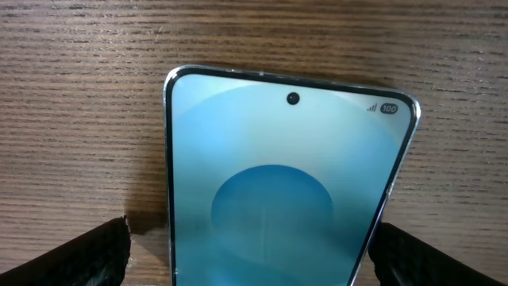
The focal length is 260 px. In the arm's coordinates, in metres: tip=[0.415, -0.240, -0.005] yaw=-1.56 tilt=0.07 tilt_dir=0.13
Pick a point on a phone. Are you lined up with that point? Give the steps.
Phone: pixel (286, 144)
Spot straight below the gripper: (251, 234)
Error right in the image: about 0.010 m
Error up in the image: about 0.039 m
Image right, in the arm's axes = (cos(yaw), sin(yaw)) = (cos(-1.56), sin(-1.56)) = (0.011, -1.000)
Image up, in the arm's axes = (-sin(yaw), cos(yaw)) = (1.000, 0.011)
Move = error right * image right + error up * image up = 0.010 * (0.011, -1.000) + 0.039 * (1.000, 0.011) = (0.039, -0.010) m
New position = tip + move = (0.415, -0.240) + (0.039, -0.010) = (0.454, -0.250) m
Length of the move = sqrt(0.039^2 + (-0.010)^2) = 0.040 m
Lined up (within 0.02 m)? 0.040 >= 0.02, so no
